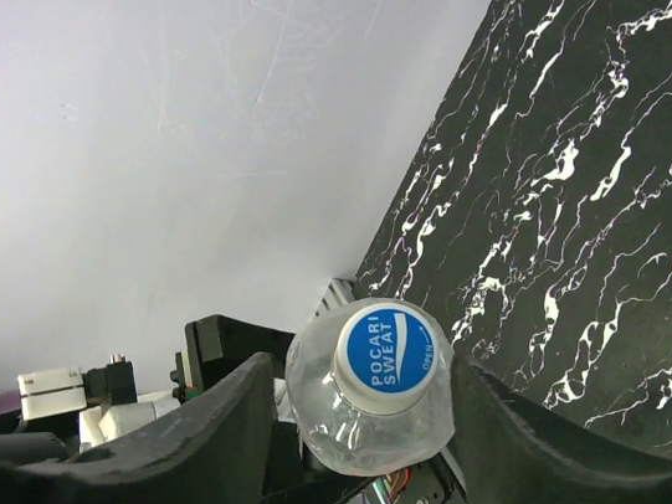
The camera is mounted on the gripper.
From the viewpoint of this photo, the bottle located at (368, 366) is 5 in away.
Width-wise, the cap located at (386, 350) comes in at 1 in.
